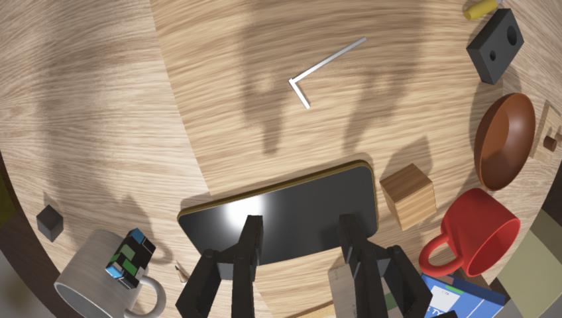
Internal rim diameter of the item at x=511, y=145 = 8.7 cm
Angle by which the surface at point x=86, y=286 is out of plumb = 0°
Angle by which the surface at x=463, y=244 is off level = 88°
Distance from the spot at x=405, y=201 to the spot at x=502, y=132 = 13.4 cm
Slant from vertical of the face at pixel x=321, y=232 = 90°
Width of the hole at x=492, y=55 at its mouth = 0.8 cm
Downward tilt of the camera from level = 65°
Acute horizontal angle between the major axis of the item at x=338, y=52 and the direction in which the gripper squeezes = 33°
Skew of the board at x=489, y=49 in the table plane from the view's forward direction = 45°
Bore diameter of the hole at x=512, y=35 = 1.7 cm
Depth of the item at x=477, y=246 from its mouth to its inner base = 5.2 cm
